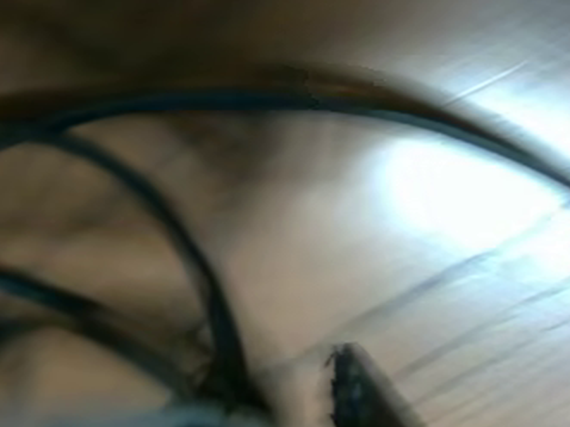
depth of point (112, 195)
Use m. -> 0.132
Let me know whether point (152, 24) is farther from the camera than 0.22 m. Reply YES or NO. -> NO
In this picture, how far from the camera is point (419, 62)? Use m. -> 0.108
